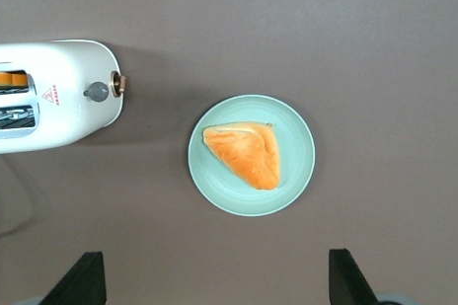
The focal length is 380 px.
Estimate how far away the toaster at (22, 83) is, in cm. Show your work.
True size ≈ 12.6 cm
Opposite edges: (19, 43), (27, 150)
Size in the image = √((27 − 19)² + (150 − 43)²) = 107 px
Distance from the camera = focal length × true size ÷ size in the image = 380 × 12.6 ÷ 107 = 44.7 cm
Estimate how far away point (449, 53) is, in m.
0.596
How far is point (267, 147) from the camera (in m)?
0.589
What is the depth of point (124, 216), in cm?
64.2
